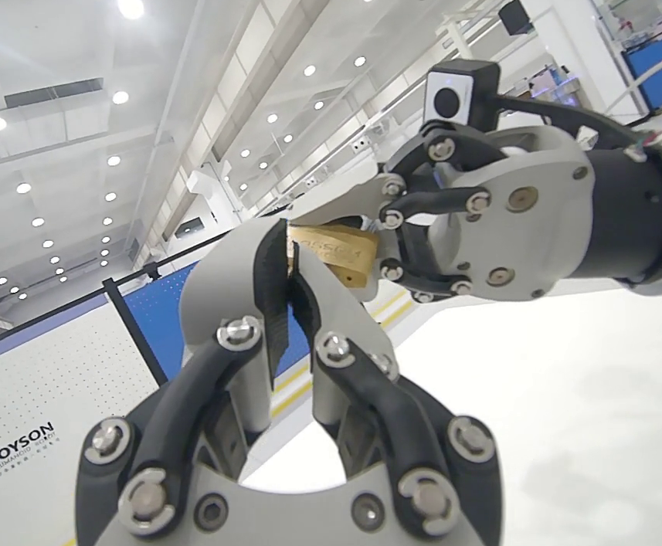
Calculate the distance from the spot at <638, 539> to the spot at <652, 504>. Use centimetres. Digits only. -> 2.9
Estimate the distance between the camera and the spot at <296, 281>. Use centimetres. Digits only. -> 12.5
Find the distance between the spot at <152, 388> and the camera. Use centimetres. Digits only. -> 203.9
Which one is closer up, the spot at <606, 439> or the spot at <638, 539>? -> spot at <638, 539>
